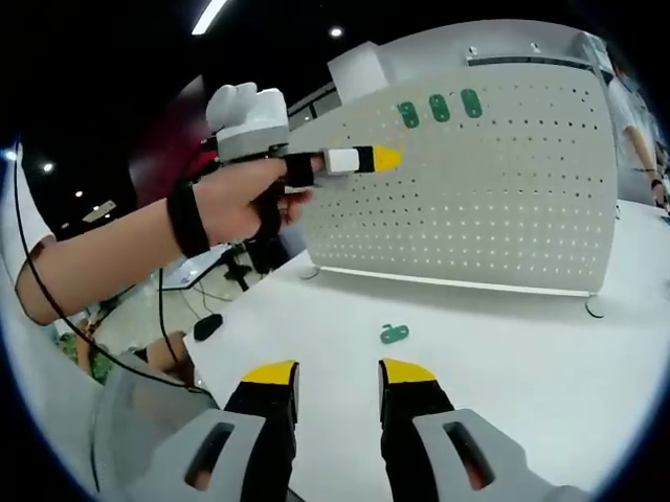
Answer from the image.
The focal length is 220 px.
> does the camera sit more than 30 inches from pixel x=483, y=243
no
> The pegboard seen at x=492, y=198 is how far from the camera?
10.5 inches
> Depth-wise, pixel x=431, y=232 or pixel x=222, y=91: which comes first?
pixel x=222, y=91
